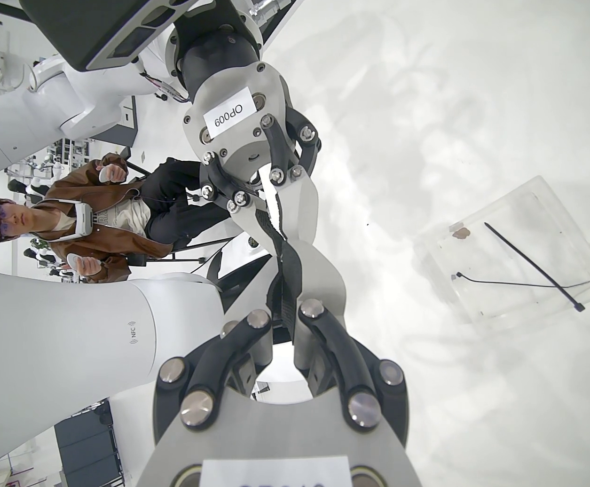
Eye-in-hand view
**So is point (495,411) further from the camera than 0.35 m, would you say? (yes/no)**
No.

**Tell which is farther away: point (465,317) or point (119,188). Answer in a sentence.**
Point (119,188), it's more distant.

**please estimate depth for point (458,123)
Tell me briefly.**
Estimated at 0.213 m.

